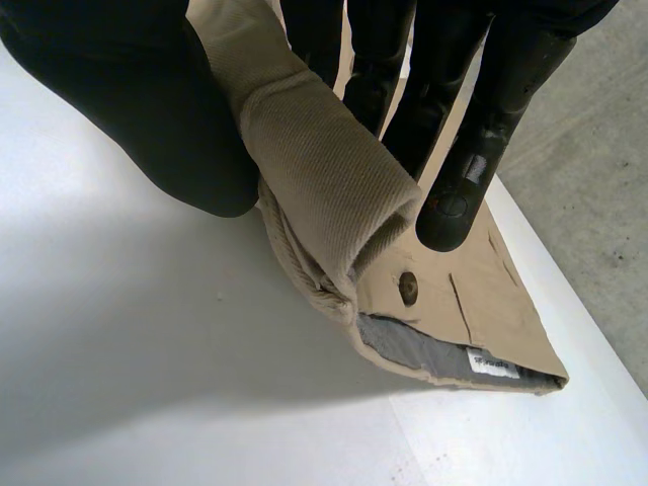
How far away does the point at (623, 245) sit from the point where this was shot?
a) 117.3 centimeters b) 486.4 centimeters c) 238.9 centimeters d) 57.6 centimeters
d) 57.6 centimeters

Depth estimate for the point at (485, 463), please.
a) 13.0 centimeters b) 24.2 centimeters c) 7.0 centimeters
b) 24.2 centimeters

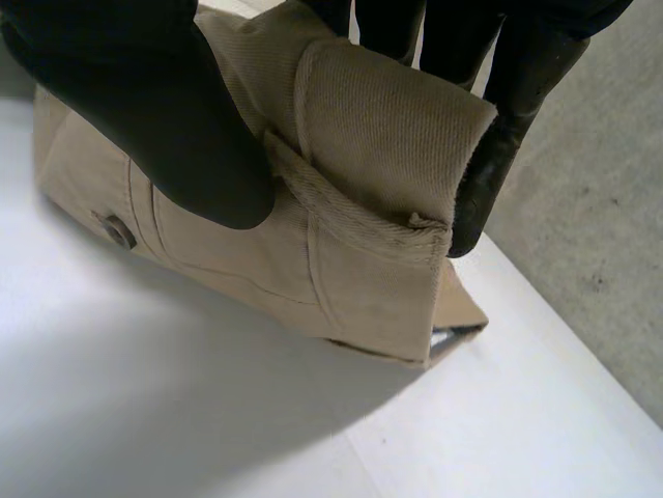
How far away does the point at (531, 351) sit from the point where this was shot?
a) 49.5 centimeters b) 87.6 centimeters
a) 49.5 centimeters

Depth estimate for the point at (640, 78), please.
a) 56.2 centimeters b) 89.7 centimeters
a) 56.2 centimeters

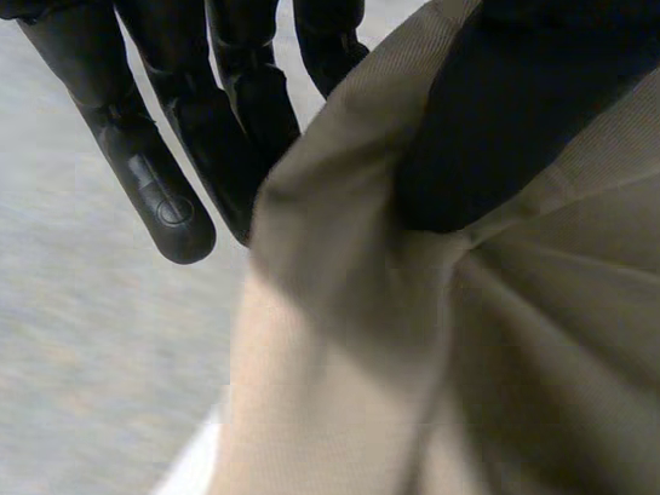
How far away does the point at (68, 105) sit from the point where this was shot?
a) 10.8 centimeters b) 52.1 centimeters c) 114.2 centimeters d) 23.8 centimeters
b) 52.1 centimeters

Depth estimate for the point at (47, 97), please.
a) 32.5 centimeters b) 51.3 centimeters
b) 51.3 centimeters

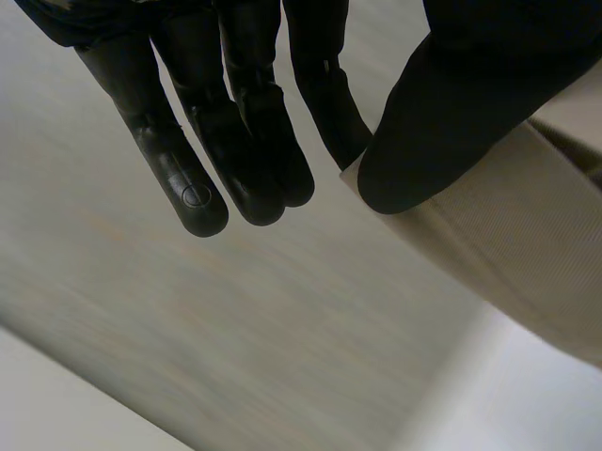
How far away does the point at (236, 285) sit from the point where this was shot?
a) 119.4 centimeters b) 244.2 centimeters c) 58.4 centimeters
c) 58.4 centimeters

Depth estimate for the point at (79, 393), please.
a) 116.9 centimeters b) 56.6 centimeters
b) 56.6 centimeters

